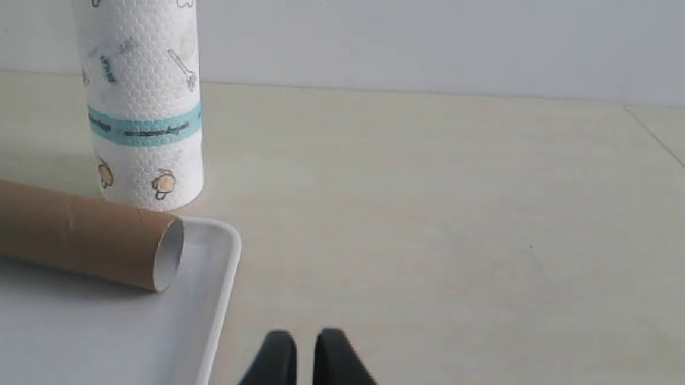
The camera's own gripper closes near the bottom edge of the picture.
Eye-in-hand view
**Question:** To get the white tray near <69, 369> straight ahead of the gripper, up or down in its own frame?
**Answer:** Down

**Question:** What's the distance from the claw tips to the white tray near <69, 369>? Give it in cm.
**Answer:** 24.9 centimeters

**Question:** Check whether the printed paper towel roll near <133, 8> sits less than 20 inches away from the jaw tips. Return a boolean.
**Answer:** True

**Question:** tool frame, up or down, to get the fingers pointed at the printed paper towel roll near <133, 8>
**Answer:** Up

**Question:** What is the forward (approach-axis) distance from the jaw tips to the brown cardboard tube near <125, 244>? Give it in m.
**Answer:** 0.223 meters

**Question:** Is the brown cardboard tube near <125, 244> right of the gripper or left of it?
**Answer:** Left

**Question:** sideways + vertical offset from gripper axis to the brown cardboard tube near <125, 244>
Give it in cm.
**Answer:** 11.1 centimeters to the left / 6.6 centimeters down

